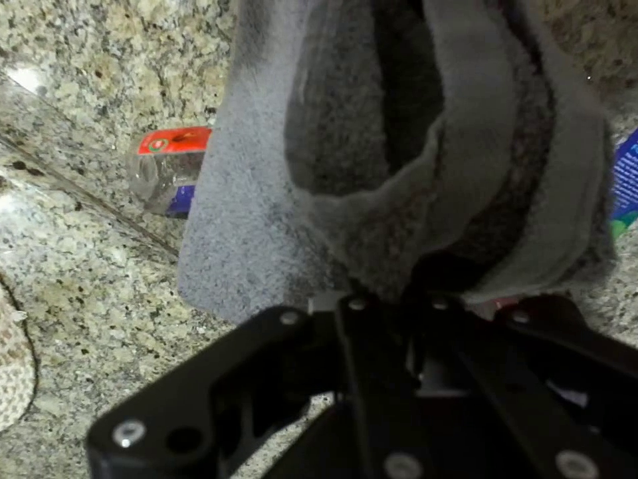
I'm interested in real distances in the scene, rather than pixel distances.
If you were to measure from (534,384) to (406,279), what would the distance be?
45mm

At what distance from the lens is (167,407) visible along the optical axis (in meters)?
0.09

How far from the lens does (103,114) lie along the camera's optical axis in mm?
424

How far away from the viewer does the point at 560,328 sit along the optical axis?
0.12m

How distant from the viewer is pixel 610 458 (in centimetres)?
7.3

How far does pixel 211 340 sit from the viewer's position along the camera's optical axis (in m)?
0.40

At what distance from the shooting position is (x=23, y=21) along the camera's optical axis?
0.39 m

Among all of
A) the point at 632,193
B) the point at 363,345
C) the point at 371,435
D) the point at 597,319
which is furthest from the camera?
the point at 597,319

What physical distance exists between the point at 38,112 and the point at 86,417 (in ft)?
0.97

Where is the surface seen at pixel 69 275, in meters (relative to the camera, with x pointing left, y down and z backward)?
(0.200, 0.029, -0.377)

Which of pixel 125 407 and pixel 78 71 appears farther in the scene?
pixel 78 71

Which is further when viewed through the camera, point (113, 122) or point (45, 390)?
point (45, 390)

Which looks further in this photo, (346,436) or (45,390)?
(45,390)

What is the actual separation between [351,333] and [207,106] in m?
0.35

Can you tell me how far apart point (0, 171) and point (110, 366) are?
194 mm

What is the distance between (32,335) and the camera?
0.42 m

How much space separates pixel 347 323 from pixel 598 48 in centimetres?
35.7

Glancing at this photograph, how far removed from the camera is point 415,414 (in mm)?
82

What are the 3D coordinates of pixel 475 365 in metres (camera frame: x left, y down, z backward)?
(-0.031, 0.025, -0.100)

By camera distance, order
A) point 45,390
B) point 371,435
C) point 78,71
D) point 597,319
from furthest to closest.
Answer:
point 597,319 > point 45,390 > point 78,71 > point 371,435

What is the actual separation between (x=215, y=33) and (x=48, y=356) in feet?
1.05

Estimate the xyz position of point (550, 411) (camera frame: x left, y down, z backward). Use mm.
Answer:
(-38, 29, -84)

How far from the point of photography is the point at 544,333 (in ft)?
0.39
